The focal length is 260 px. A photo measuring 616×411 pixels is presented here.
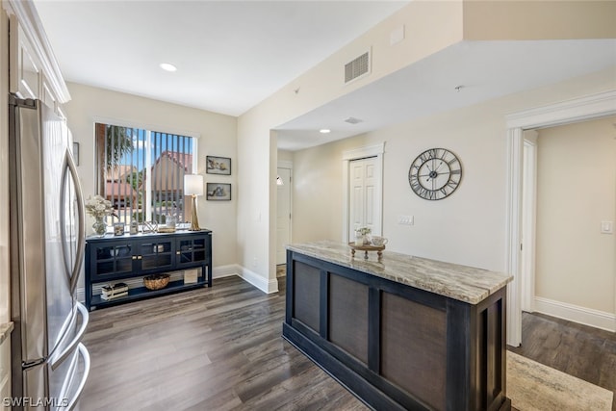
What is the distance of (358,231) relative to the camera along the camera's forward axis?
2186mm

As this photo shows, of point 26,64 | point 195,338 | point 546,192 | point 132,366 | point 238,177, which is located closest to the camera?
point 26,64

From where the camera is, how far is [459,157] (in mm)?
3029

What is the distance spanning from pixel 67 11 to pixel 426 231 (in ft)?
13.9

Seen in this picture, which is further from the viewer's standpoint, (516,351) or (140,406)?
(516,351)

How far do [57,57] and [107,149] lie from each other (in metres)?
1.23

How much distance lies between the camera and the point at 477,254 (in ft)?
9.41

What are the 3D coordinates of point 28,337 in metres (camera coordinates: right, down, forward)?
(-1.25, 0.59, 1.16)

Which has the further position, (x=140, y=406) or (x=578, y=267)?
(x=578, y=267)

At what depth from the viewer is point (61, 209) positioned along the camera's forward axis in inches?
55.6

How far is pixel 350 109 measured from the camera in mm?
2992

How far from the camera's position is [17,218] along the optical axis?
1167 mm

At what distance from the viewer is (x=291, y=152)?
19.1 feet

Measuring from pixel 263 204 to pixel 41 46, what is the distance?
2.75m

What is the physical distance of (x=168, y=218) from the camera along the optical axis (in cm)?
408

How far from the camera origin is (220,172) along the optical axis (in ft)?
15.3

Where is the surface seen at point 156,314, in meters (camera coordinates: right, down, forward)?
(-1.86, 1.34, 3.20)

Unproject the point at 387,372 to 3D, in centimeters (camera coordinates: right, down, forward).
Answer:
(54, 113, 176)

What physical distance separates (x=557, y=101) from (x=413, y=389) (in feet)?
8.97

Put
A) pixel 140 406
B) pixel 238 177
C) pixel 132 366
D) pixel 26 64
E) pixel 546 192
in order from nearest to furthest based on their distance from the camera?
pixel 26 64, pixel 140 406, pixel 132 366, pixel 546 192, pixel 238 177

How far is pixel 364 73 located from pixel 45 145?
228 cm

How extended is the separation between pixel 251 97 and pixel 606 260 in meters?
4.87

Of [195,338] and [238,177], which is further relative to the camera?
[238,177]
